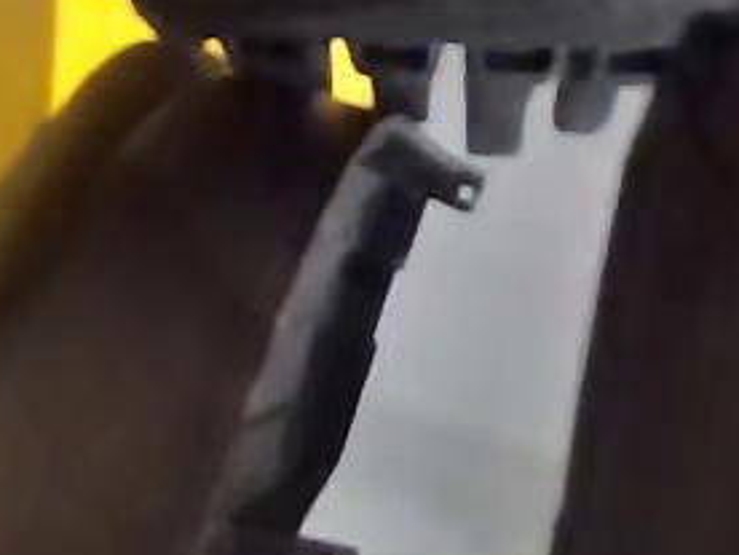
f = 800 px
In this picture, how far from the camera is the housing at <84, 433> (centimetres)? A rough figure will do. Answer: About 10 centimetres
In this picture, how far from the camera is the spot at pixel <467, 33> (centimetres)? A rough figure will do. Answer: About 7 centimetres
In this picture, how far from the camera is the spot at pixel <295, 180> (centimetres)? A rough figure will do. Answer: About 11 centimetres
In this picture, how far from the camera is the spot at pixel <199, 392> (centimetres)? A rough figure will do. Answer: About 10 centimetres
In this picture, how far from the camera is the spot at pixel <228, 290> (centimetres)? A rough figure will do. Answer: About 10 centimetres
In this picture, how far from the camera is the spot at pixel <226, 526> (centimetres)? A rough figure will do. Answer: About 10 centimetres
